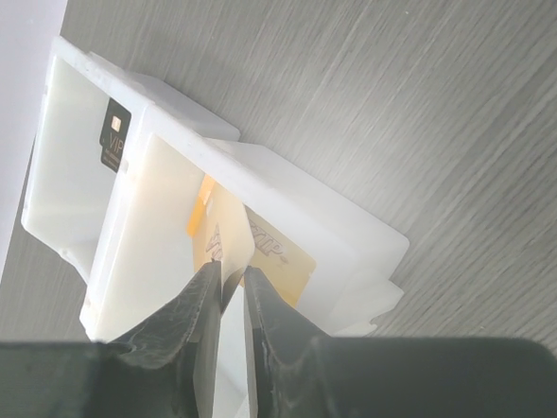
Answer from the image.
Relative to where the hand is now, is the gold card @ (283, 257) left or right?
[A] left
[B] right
[B] right
